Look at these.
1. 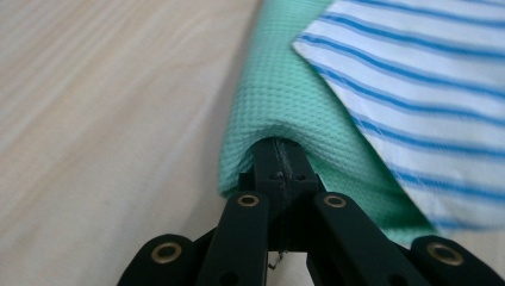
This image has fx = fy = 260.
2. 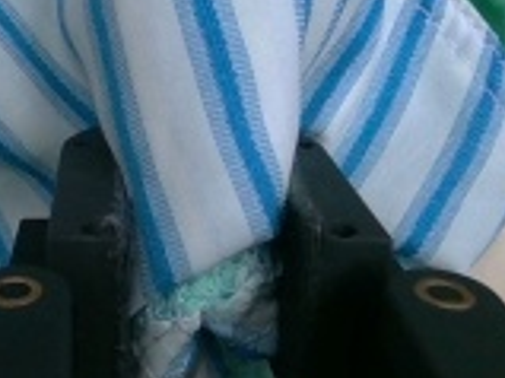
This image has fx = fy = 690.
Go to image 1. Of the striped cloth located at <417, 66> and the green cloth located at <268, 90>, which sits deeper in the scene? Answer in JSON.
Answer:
{"result": "striped cloth"}
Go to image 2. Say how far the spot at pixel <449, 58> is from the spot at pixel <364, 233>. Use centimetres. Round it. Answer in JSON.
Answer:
{"result_cm": 4}
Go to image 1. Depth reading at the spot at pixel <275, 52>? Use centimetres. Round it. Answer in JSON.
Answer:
{"result_cm": 10}
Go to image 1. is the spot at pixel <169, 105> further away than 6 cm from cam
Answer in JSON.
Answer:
{"result": true}
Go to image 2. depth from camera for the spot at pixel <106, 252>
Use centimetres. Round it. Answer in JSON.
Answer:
{"result_cm": 7}
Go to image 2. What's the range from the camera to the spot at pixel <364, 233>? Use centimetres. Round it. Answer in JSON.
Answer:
{"result_cm": 8}
